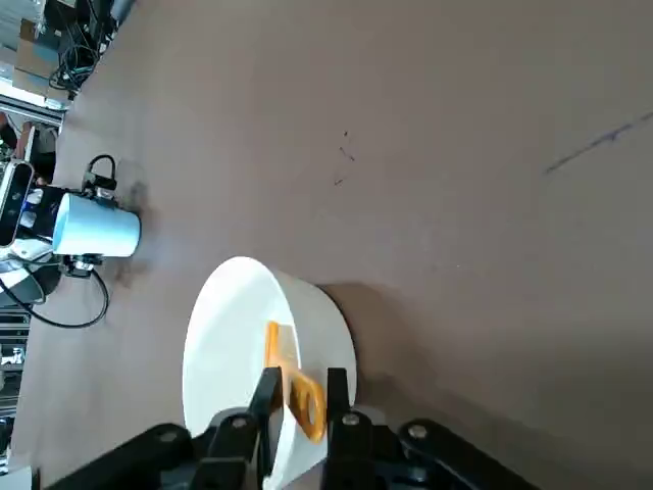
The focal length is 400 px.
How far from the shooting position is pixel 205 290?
0.798 ft

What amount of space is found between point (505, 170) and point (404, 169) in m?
0.05

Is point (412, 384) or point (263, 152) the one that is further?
point (263, 152)

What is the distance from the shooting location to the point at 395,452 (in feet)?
0.34

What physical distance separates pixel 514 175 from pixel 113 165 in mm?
677

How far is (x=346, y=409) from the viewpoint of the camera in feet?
0.38

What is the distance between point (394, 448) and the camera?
103 millimetres

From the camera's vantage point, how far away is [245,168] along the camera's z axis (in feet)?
1.04

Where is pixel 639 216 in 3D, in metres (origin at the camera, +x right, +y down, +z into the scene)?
(0.095, -0.009, 0.119)

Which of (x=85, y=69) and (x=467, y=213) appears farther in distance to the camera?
(x=85, y=69)

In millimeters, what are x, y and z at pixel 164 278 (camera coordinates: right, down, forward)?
(-173, 33, 417)

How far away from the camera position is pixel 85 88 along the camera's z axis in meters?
1.07

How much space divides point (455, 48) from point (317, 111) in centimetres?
9.8

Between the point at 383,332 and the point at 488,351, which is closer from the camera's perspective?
the point at 488,351

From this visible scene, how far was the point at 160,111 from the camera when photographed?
510 mm

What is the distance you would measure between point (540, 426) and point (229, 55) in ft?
1.24

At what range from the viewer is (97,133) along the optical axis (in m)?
0.83

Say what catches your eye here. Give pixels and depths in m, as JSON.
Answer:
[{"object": "plate", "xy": [238, 336], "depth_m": 0.248}]
